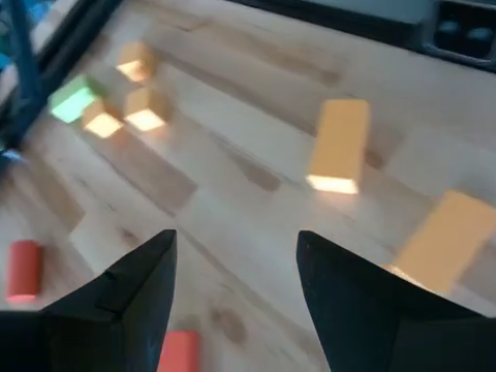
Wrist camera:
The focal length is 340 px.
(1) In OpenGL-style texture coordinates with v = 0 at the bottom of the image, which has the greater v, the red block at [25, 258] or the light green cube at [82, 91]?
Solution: the light green cube
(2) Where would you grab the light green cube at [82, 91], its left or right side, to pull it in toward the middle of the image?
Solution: right
